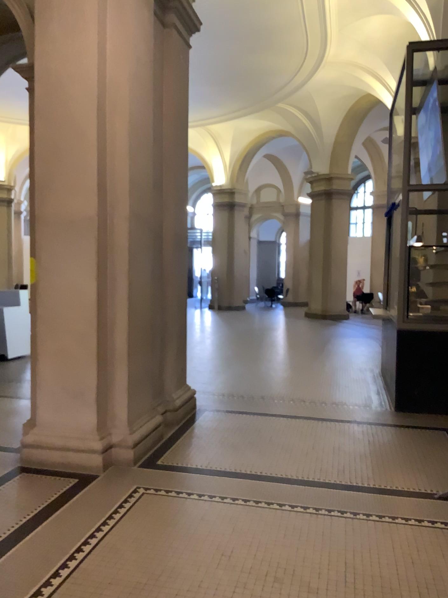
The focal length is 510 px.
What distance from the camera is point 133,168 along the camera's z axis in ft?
13.7

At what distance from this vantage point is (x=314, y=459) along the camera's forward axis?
424 centimetres

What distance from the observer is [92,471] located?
3.97 metres

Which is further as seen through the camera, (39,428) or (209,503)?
(39,428)

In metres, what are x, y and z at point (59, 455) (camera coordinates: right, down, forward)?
(-1.29, 1.23, 4.04)

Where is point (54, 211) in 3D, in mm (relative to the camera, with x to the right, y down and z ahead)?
(-1336, -689, 4033)

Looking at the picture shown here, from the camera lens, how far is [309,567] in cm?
273

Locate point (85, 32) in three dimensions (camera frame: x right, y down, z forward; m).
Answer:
(-1.07, -2.06, 3.95)

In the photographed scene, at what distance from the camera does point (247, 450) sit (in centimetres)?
441

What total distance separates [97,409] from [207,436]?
110 centimetres

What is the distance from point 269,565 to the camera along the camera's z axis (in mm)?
2746

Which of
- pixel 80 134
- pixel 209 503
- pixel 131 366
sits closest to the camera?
pixel 209 503

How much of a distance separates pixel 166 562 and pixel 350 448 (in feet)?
7.41

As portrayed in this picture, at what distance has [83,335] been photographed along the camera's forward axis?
4.03m

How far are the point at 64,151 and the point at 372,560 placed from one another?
3.48 metres

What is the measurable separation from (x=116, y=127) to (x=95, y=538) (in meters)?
2.97

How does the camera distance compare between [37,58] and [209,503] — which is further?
[37,58]

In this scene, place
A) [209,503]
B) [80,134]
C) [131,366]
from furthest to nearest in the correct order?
1. [131,366]
2. [80,134]
3. [209,503]

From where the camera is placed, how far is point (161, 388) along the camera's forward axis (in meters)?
4.96

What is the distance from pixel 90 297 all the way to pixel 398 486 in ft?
8.90

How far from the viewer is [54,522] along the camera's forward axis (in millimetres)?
3174

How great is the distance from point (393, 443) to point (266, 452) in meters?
1.20

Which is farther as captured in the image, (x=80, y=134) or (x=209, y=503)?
(x=80, y=134)
